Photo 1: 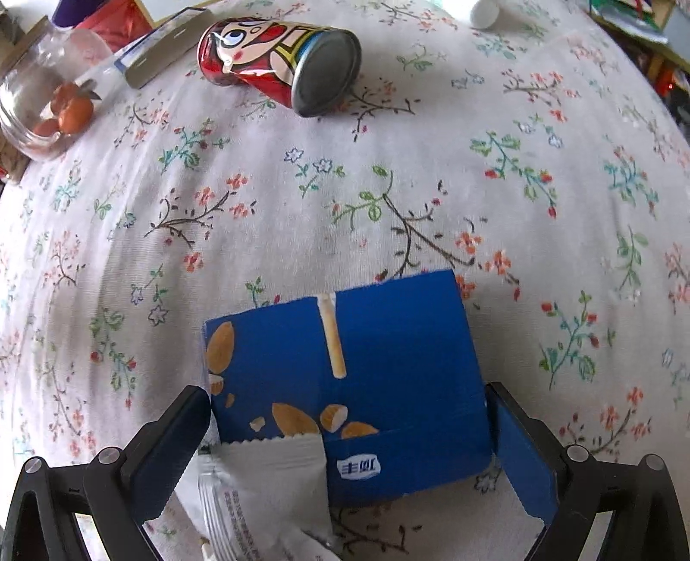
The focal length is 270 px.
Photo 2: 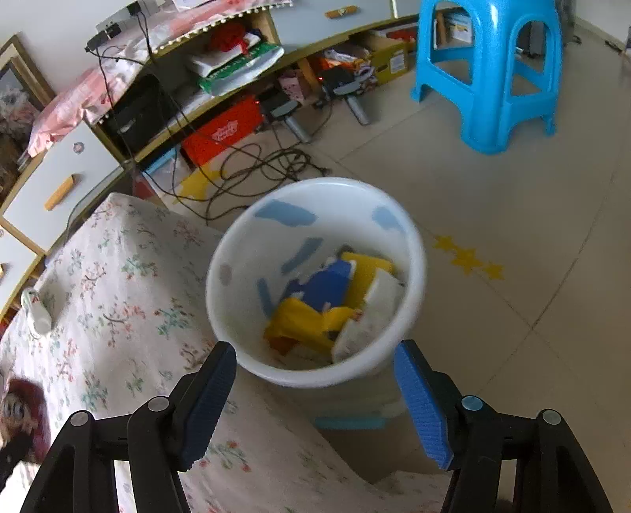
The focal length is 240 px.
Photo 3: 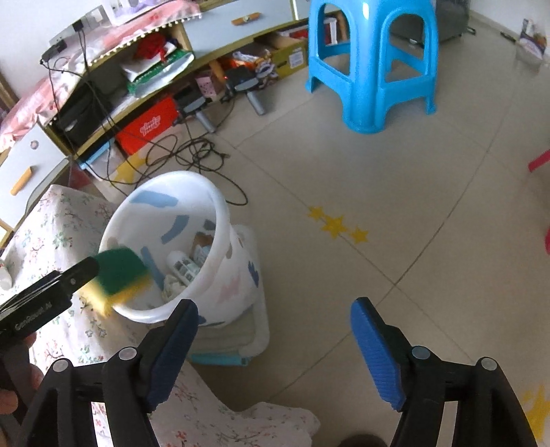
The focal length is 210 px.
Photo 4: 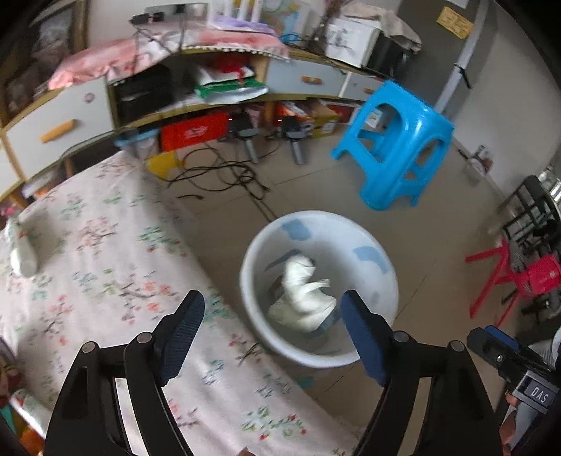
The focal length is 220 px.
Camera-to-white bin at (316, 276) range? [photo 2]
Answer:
29.3 centimeters.
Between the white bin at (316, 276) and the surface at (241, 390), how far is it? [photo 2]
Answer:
14.3 centimeters.
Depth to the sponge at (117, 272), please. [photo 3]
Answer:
22.7 centimeters.
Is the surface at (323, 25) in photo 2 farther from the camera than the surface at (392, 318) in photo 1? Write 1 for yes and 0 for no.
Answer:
1
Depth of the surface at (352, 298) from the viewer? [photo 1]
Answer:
9.4 centimeters.
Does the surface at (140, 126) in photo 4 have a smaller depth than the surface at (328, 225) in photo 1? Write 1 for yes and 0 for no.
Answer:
0
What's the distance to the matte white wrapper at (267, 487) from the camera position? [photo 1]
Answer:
7.7 centimeters.
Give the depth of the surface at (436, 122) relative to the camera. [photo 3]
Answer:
67.2 centimeters.
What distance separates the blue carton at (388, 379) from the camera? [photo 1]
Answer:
8.6 centimeters.
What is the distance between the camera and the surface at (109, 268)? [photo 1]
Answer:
13.1 centimeters.
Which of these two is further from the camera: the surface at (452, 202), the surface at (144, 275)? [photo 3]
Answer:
The surface at (452, 202).
